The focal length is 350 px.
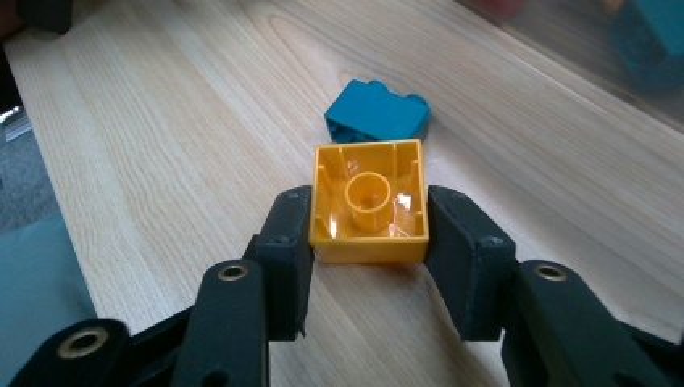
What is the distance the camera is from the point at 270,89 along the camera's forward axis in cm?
15.4

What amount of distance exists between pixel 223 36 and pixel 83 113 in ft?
0.26

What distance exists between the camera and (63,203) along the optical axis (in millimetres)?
145

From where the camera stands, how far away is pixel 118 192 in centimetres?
14.2

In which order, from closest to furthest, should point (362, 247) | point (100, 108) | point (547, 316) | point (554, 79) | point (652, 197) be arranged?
point (547, 316) < point (362, 247) < point (652, 197) < point (554, 79) < point (100, 108)

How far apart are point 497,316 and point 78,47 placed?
0.24 meters

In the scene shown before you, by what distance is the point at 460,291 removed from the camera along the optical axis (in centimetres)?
7.3

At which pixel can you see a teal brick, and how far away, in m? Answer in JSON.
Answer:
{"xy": [375, 113], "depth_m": 0.119}

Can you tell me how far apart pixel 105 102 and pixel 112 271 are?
0.09 m

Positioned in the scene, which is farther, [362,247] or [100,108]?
[100,108]

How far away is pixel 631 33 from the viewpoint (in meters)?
0.13

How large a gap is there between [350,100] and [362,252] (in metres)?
0.06

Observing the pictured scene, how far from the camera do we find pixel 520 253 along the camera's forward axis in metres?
0.10

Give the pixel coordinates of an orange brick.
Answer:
(370, 200)

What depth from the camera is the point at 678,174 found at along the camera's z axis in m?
0.11

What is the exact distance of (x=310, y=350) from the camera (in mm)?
102

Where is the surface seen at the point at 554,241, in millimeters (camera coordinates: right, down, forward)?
(64, 14, 105)

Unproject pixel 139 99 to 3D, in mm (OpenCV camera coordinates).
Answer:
(-96, -45, 166)

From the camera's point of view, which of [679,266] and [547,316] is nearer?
[547,316]
